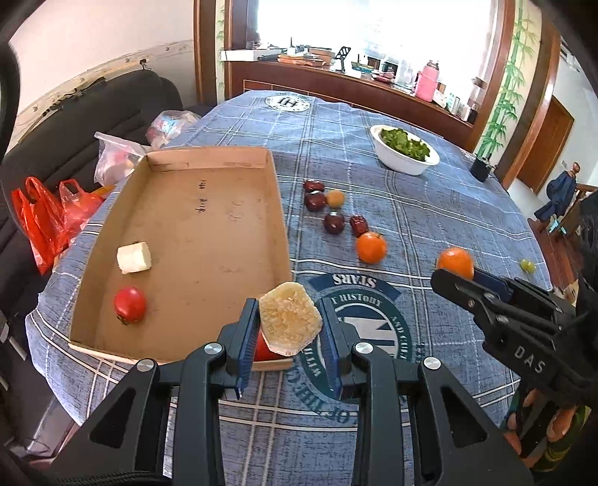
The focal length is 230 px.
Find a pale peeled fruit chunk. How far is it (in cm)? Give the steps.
Location: (290, 323)
Edges: (269, 291), (304, 347)
Apparent size = sqrt((304 - 269)**2 + (347 - 291)**2) = 66 px
Physical size ~ 3.0 cm
Depth = focal length * physical size / apparent size = 230 * 3.0 / 66 = 10.5 cm
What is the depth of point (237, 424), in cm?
13.8
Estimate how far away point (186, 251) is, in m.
0.23
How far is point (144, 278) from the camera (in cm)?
20.7
